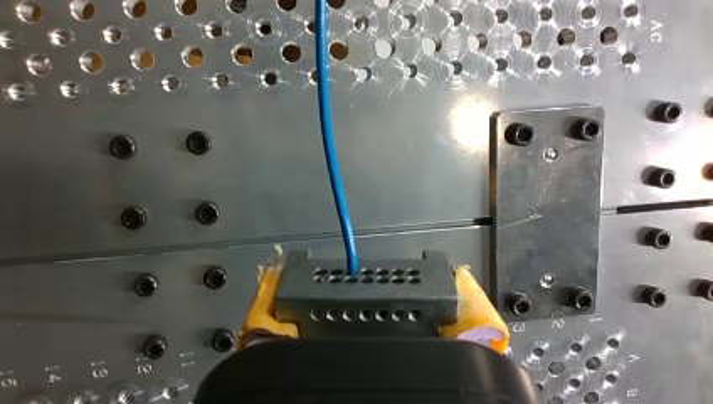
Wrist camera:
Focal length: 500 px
Prompt: Not the length, the width: how wide is the black plate near (545,228) (m)? Just the number.
Response: 0.052

Prompt: How long is it, the black plate near (545,228) (m)? Just the number.
Response: 0.099

Prompt: Nearer to camera: the grey connector near (365,292), or the black plate near (545,228)?
Response: grey connector

